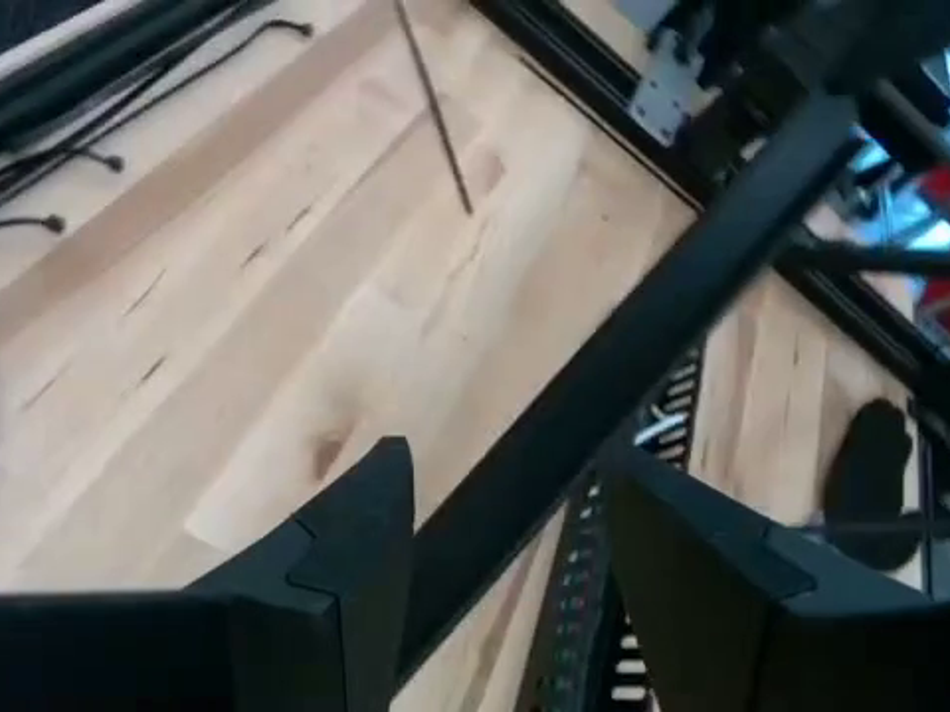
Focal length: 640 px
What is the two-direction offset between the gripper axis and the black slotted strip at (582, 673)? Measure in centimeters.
5.7 cm right and 22.3 cm down
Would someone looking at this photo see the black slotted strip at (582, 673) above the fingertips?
no
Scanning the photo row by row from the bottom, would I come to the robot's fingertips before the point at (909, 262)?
yes
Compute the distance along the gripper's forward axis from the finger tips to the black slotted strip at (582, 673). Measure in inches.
6.8 in
